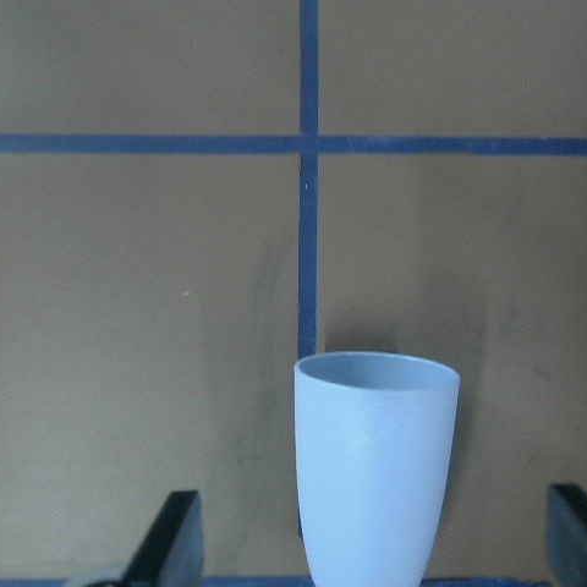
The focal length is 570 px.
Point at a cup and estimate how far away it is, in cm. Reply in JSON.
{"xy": [374, 483], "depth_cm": 24.3}
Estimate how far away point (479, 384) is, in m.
0.307
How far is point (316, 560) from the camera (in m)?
0.263
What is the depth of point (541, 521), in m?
0.308
